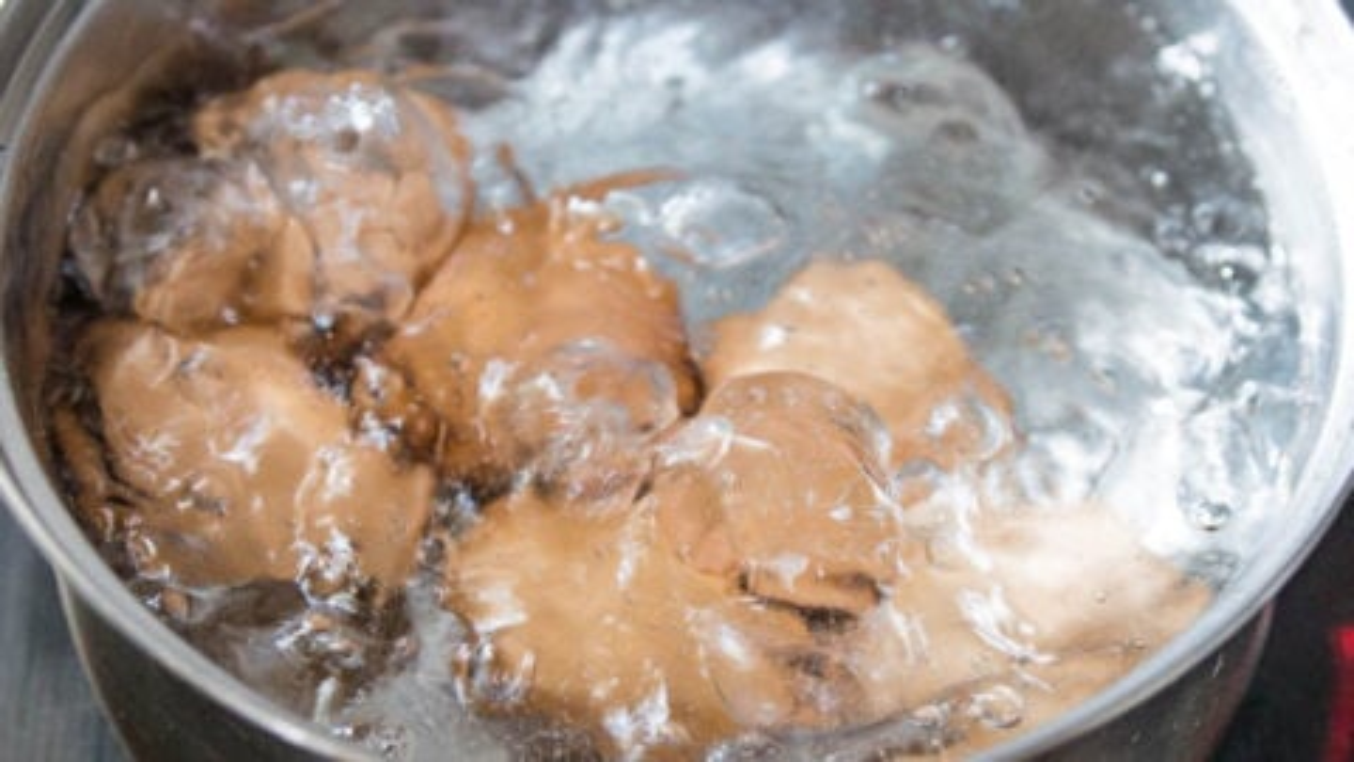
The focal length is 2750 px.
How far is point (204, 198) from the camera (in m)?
0.40
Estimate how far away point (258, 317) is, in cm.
40.3
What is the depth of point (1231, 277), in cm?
41.5
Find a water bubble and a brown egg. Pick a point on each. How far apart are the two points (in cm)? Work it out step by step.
Water bubble: pixel (720, 224), depth ≈ 43.7 cm
Brown egg: pixel (246, 464), depth ≈ 37.7 cm
Difference in the image plane ≈ 7.5 cm
Depth difference = 43.7 - 37.7 = 6.0 cm
Straight-line distance = √(difference in the image plane² + depth difference²) = √(7.5² + 6.0²) = 9.6 cm
